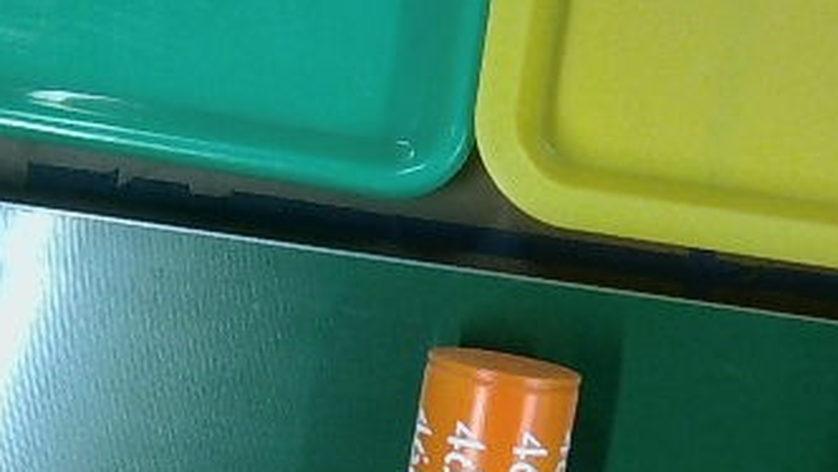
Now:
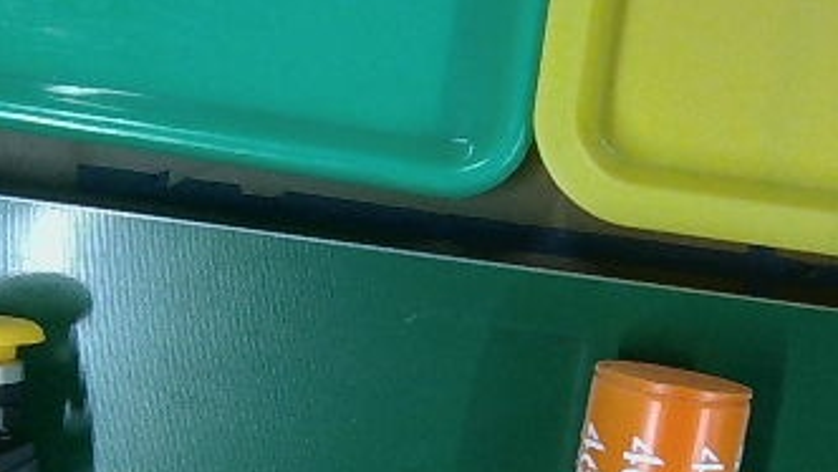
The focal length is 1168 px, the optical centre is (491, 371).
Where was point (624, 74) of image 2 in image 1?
[565, 78]
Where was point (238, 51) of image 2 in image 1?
[186, 53]
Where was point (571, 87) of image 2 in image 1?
[510, 90]
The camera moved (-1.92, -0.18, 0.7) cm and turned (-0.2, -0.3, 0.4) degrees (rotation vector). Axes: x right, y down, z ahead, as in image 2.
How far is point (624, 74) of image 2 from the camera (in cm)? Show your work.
In image 1: (565, 78)
Lens distortion: small
With the camera's turn undone = (565, 78) rotated by (0.2, 0.3, -0.4) degrees = (569, 73)
Shift in x = 569 - 624 = -55 px
Pixels from centre = 569 - 491 = 78 px
Depth = (focal length * move right - pixels from centre * move ahead) / shift = (1168 * (-1.92) - 78 * 0.7) / (-55) = (-2242.56 - 54.6) / (-55) = -2297.16 / (-55) = 41.8 cm
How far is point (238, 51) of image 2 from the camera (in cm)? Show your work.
In image 1: (186, 53)
Lens distortion: small
With the camera's turn undone = (186, 53) rotated by (0.2, 0.3, -0.4) degrees = (190, 51)
Shift in x = 190 - 238 = -48 px
Pixels from centre = 190 - 491 = -301 px
Depth = (focal length * move right - pixels from centre * move ahead) / shift = (1168 * (-1.92) - (-301) * 0.7) / (-48) = (-2242.56 - (-210.7)) / (-48) = -2031.86 / (-48) = 42.3 cm
